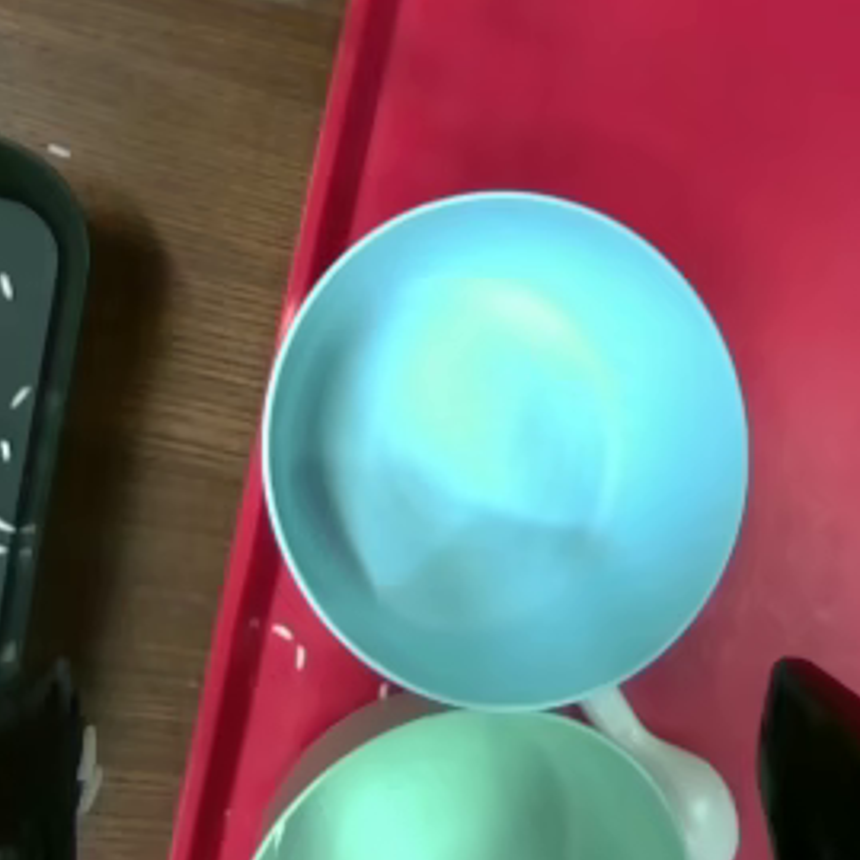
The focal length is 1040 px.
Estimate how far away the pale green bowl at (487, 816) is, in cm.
26.8
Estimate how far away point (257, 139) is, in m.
0.278
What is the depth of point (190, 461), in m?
0.278
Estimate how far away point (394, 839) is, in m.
0.289
